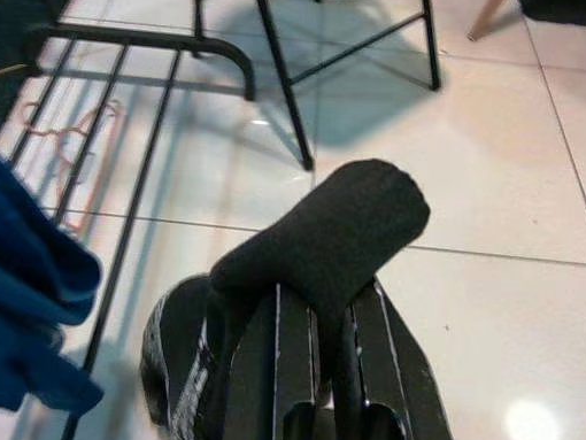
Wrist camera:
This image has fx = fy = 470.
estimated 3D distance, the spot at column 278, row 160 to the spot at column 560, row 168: 0.609 m
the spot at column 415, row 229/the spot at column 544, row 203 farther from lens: The spot at column 544, row 203
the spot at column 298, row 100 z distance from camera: 1.070 m
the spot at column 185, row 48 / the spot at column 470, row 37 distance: 0.779 m
